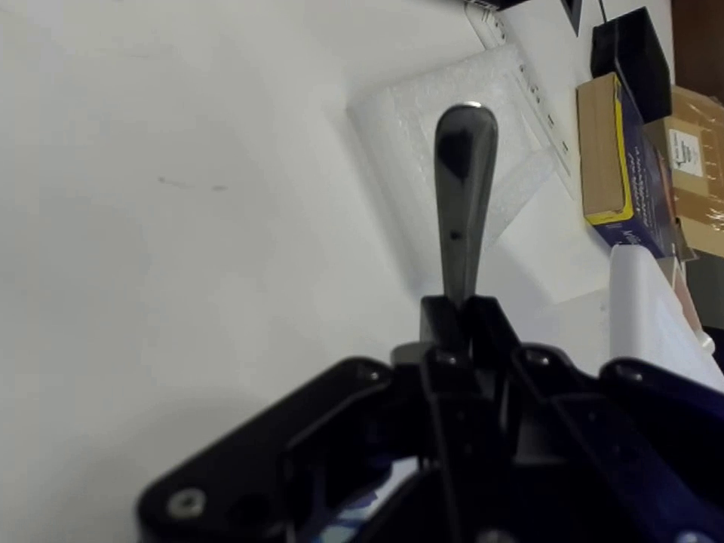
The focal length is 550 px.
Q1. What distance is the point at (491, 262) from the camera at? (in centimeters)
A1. 42.4 centimeters

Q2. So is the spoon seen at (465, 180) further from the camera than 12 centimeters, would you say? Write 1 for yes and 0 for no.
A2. 1

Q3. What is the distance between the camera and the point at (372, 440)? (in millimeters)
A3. 121 millimeters

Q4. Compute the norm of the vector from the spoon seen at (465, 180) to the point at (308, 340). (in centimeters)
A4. 11.9 centimeters

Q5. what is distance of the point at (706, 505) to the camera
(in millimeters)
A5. 76 millimeters

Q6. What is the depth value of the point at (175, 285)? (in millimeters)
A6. 209 millimeters

